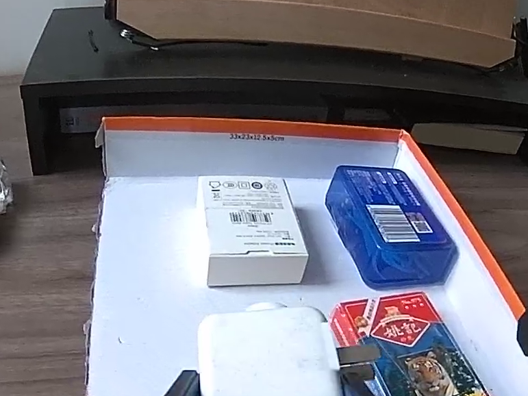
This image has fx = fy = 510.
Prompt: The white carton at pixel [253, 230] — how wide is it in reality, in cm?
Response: Around 5.7 centimetres, I'd say.

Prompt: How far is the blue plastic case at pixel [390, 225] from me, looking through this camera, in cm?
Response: Roughly 31.5 centimetres from the viewpoint.

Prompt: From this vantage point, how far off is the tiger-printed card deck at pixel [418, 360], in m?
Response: 0.258 metres, roughly.

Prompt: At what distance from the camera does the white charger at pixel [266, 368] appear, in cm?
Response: The white charger at pixel [266, 368] sits about 14.2 centimetres away.

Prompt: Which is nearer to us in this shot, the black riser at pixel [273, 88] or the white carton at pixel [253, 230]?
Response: The white carton is in front.

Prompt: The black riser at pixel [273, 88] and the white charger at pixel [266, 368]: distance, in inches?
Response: Approximately 10.8 inches.

